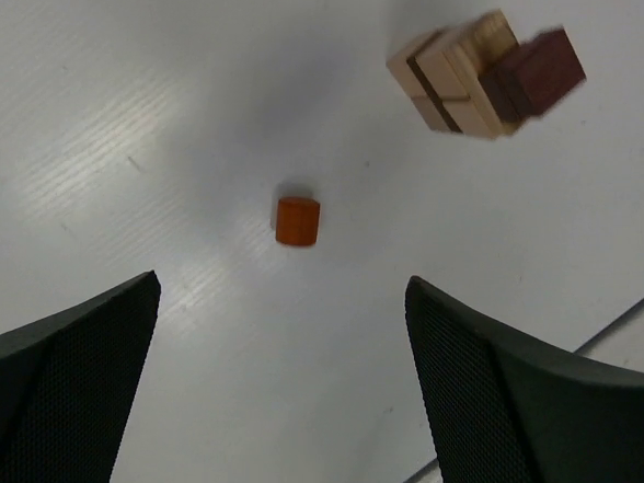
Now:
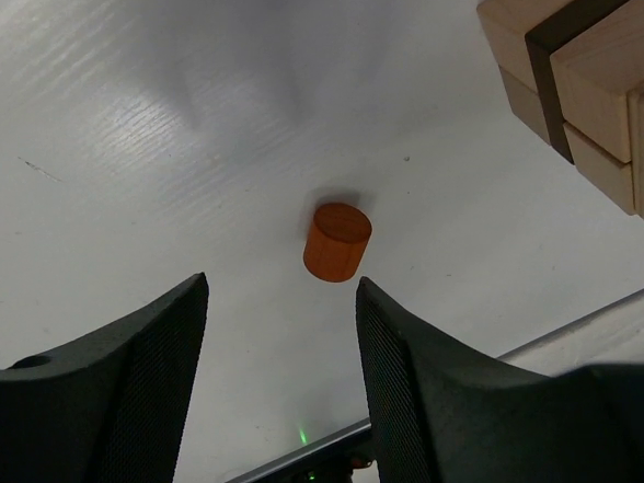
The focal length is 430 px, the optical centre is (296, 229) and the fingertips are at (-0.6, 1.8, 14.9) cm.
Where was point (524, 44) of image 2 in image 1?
[409, 69]
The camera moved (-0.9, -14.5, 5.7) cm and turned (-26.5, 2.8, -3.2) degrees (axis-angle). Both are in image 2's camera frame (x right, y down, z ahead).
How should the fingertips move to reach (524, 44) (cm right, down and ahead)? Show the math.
Same point in image 1: (409, 69)
Lens distortion: small
Without the rotation = (409, 69) rotated by (26.5, -2.8, 3.2) degrees = (442, -215)
Disparity in y = -215 − 44 = -259 px
Pixels from centre = -215 − 229 = -444 px
Depth = (focal length × move down − pixels from centre × move ahead) / disparity = (430 × (-14.5) − (-444) × 5.7) / (-259) = (-6235 − (-2530.8)) / (-259) = -3704.2 / (-259) = 14.3 cm
Right of the camera = (x − centre x) × depth / focal length = (524 − 296) × 14.3 / 430 = 7.6 cm
Down from the camera = (y − centre y) × depth / focal length = (44 − 229) × 14.3 / 430 = -6.2 cm
Offset = (right, down, depth) − fingertips = (7.6, -6.2, 14.3) − (-0.6, 1.8, 14.9) = (8.2, -8.0, -0.6) cm
Between the fingers? no
